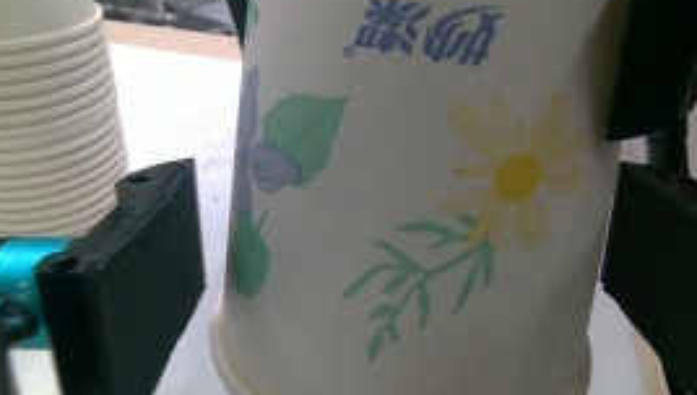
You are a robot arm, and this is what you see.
The range from the camera to the point at (183, 178) is 9.6 cm.
From the lens, the upside-down flowered paper cup at (414, 178) is about 6.6 cm away.
Between the point at (589, 22) and the point at (628, 263), the more distant from the lens is the point at (628, 263).
The point at (74, 37) is at a depth of 21.1 cm.
Of the two, the point at (370, 271) and the point at (170, 3), the farther is the point at (170, 3).
